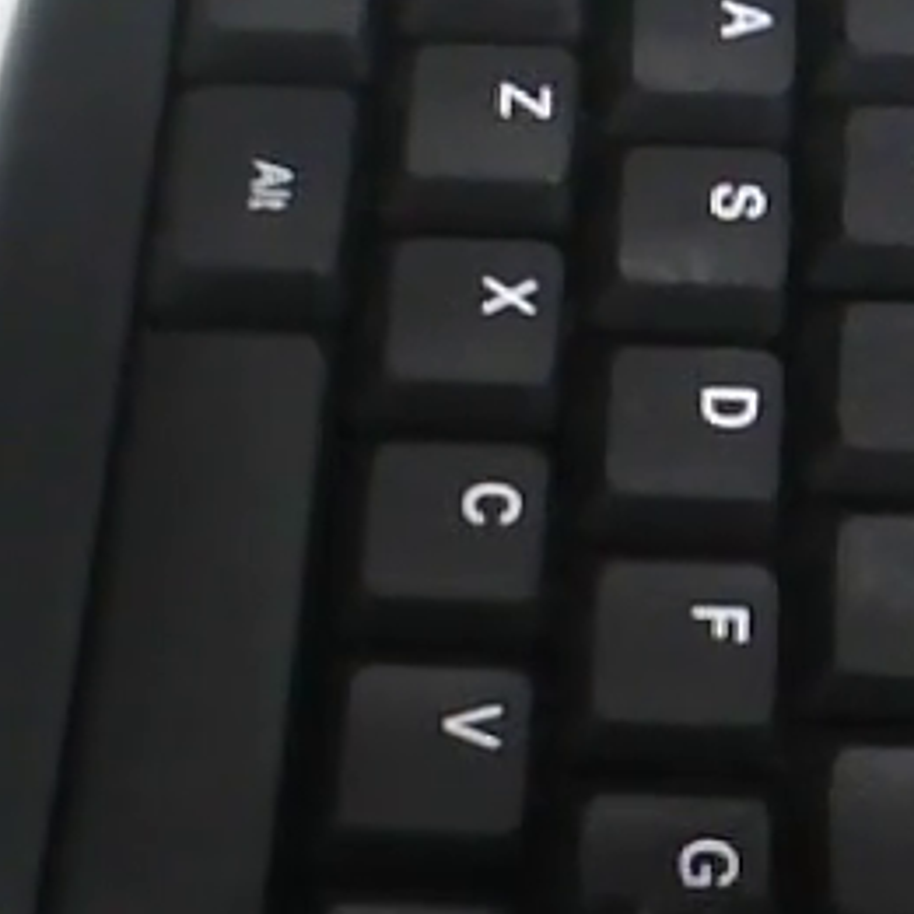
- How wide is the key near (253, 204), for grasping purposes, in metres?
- I'd put it at 0.017 metres.
